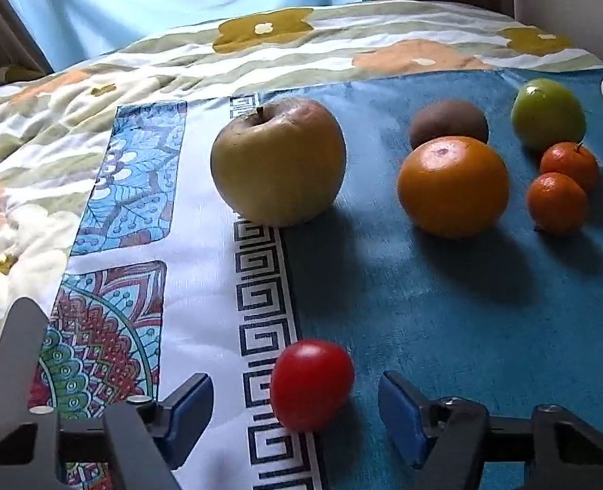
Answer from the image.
> What's the range from the camera to the kiwi at (449,123)? A rough figure will do.
26 cm
> What's the range from the camera to the apple at (278,162)? A rough figure will do.
22 cm
> What's the range from the camera to the spot at pixel (465,28)? A rough figure will do.
104 cm
